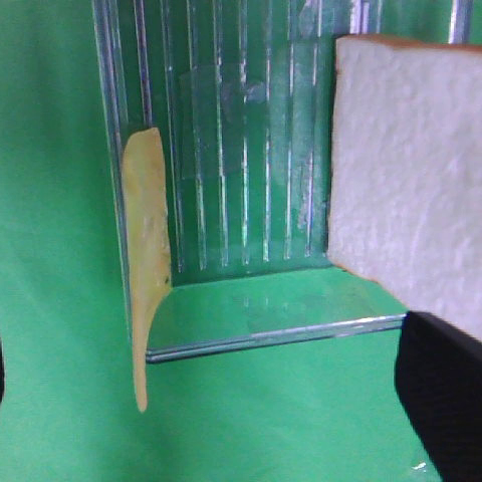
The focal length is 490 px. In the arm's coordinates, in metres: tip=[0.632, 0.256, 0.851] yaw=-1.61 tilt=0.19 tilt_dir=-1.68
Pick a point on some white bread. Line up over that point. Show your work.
White bread: at (425, 221)
Spot straight below the gripper: (154, 212)
Error right in the image: about 0.095 m
Error up in the image: about 0.008 m
Image right, in the arm's axes = (cos(yaw), sin(yaw)) = (cos(-1.61), sin(-1.61)) = (-0.039, -0.999)
Image up, in the arm's axes = (-sin(yaw), cos(yaw)) = (0.999, -0.039)
Move = error right * image right + error up * image up = 0.095 * (-0.039, -0.999) + 0.008 * (0.999, -0.039) = (0.004, -0.095) m
Target = tip + move = (0.632, 0.256) + (0.004, -0.095) = (0.636, 0.161) m
Length of the move = sqrt(0.004^2 + (-0.095)^2) = 0.095 m
Lined up before moving (within 0.02 m)? 0.095 >= 0.02, so no
